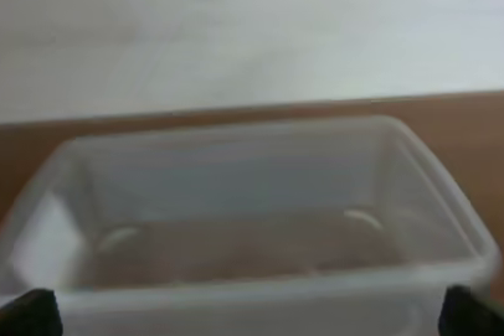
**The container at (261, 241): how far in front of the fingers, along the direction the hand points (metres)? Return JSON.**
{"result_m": 0.249}

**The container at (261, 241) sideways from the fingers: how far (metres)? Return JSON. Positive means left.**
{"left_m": -0.007}

